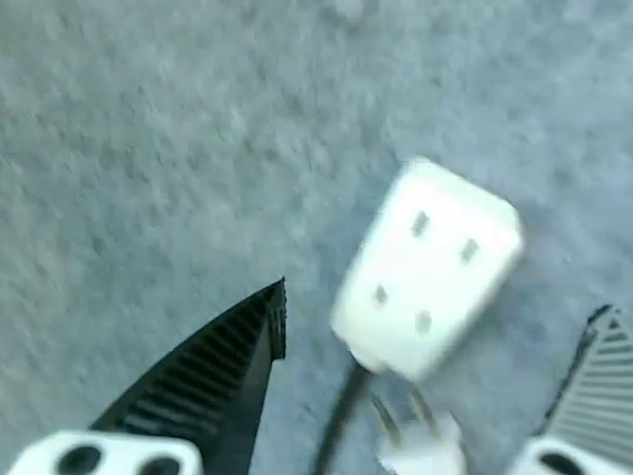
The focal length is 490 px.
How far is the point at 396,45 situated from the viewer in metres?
0.116

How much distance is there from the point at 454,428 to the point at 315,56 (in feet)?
0.361

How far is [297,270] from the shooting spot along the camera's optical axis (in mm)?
146

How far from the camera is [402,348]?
0.400 feet

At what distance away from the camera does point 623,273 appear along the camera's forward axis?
11.9 centimetres

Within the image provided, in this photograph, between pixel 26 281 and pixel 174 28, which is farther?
pixel 26 281

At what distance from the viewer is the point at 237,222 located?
14.6 cm

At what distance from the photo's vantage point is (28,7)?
142 mm

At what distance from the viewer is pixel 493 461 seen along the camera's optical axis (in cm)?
14.9

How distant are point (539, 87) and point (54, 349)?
190 mm

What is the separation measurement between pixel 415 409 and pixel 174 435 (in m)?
0.088

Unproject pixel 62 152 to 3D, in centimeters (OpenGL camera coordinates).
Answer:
(-8.2, 2.7, -15.7)

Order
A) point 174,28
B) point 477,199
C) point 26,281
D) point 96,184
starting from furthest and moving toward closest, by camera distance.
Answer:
1. point 26,281
2. point 96,184
3. point 174,28
4. point 477,199

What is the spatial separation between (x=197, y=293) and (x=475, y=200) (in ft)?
0.311

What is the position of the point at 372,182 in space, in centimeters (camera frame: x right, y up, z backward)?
(1.5, 1.4, -12.9)

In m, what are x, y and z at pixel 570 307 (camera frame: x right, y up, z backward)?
(0.064, -0.018, -0.125)

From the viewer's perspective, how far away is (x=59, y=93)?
149mm

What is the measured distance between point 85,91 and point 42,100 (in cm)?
1.8

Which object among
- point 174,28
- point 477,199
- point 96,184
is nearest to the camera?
point 477,199

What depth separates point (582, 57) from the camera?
0.347ft

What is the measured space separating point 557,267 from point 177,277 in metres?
0.113

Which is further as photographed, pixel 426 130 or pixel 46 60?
pixel 46 60

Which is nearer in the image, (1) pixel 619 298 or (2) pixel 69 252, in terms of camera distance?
(1) pixel 619 298
